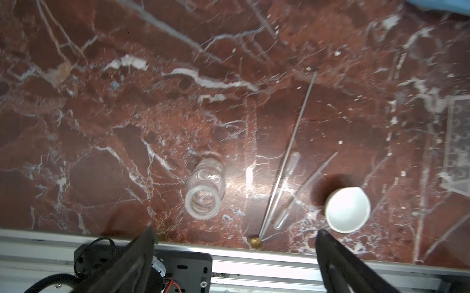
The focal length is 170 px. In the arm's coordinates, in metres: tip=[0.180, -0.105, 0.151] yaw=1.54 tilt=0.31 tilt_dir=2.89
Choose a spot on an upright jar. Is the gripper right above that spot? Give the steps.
Upright jar: pixel (204, 193)
Where the gripper would land: (225, 166)
Gap right in the image ≈ -0.023 m
Gap up in the image ≈ -0.006 m
Image right, in the arm's axes = (cos(yaw), sin(yaw)) = (cos(1.54), sin(1.54)) = (0.031, 1.000)
Image up, in the arm's axes = (-sin(yaw), cos(yaw)) = (-1.000, 0.031)
Move = gap right × image right + gap up × image up = -0.023 × (0.031, 1.000) + (-0.006) × (-1.000, 0.031) = (0.005, -0.023) m
Goal = tip + move = (0.180, -0.105) + (0.005, -0.023) = (0.185, -0.128) m
Length of the move = √(0.005² + (-0.023)²) = 0.024 m
Lined up (within 0.02 m)? 0.024 ≥ 0.02, so no
